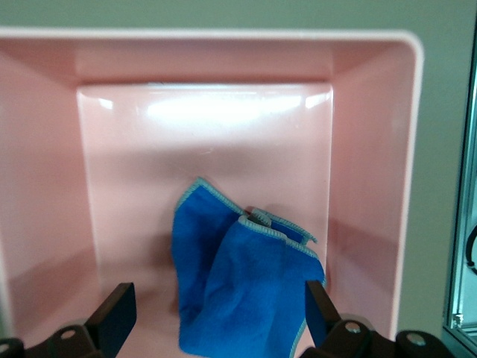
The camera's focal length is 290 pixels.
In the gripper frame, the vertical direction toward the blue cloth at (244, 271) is down.
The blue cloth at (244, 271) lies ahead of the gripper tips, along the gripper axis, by 7 centimeters.
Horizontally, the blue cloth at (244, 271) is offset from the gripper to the right.
